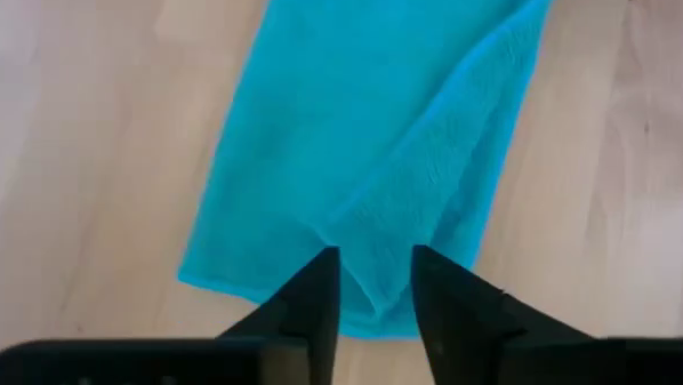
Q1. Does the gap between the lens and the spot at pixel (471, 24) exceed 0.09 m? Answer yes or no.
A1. yes

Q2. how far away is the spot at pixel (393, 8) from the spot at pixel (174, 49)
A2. about 0.12 m

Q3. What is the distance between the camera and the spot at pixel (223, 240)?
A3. about 0.18 m

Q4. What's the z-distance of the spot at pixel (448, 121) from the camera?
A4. about 0.18 m

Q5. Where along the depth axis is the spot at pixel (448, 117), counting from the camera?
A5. about 0.18 m

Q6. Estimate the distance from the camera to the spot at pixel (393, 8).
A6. about 0.19 m

